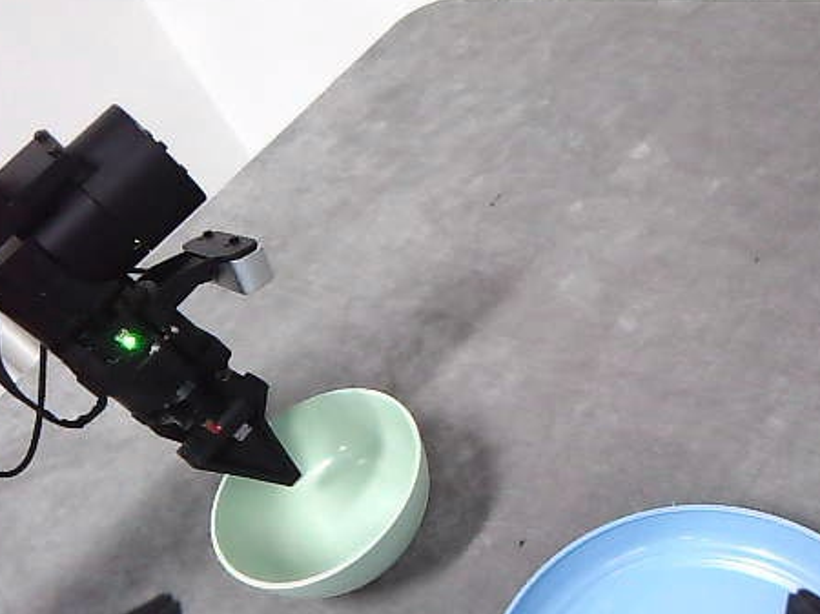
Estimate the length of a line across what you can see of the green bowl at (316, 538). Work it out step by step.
True size ≈ 13.7 cm
Edges: (252, 585), (405, 409)
Apparent size = √((405 − 252)² + (585 − 409)²) = 233 px
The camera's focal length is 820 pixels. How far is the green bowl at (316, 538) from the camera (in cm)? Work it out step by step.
Distance = focal length × true size ÷ apparent size = 820 × 13.7 ÷ 233 = 48.2 cm
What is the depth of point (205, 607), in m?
0.520
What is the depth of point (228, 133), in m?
1.495
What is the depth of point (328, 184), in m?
0.801
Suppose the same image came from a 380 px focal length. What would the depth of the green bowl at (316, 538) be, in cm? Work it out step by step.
Distance = focal length × true size ÷ apparent size = 380 × 13.7 ÷ 233 = 22.3 cm
